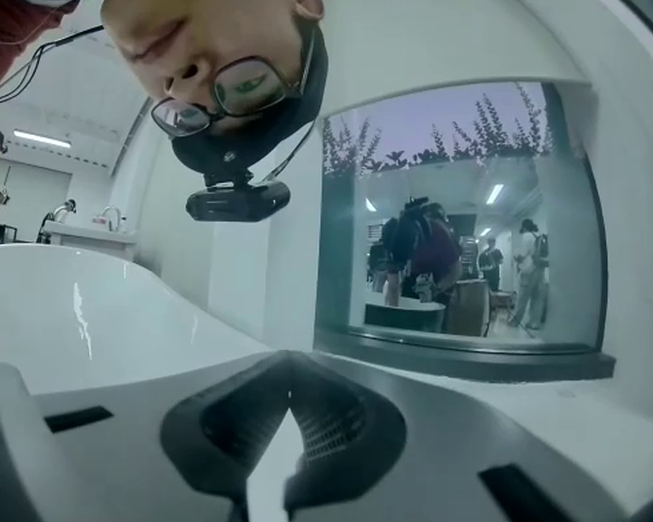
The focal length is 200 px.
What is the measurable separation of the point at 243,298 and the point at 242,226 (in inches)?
6.15

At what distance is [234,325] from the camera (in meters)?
0.395

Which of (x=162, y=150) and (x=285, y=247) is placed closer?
(x=285, y=247)

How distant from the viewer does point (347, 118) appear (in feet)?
1.711

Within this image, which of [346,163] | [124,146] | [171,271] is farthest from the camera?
[124,146]

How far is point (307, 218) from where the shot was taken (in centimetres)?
48.7

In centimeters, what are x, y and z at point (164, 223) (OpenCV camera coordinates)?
(-98.6, -22.4, 98.3)

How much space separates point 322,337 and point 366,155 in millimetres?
625

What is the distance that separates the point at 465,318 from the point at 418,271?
19.9 centimetres

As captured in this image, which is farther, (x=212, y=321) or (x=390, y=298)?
(x=390, y=298)

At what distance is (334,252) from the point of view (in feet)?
2.508

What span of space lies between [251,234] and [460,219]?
59.1 centimetres

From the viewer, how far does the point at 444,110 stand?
1.508 ft

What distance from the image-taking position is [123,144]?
212.6 centimetres

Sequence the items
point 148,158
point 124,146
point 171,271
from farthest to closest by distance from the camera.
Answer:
point 124,146, point 148,158, point 171,271

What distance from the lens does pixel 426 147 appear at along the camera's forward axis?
1.853 feet

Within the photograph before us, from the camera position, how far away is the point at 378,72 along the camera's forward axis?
1.432ft

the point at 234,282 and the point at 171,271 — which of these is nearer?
the point at 234,282

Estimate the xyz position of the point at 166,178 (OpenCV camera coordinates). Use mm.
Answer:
(-1134, -594, 1094)

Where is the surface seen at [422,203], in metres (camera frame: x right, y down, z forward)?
(0.314, -0.181, 0.617)

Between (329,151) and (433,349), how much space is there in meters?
0.671

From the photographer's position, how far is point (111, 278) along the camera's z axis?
529 mm

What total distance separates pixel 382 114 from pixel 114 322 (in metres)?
1.130
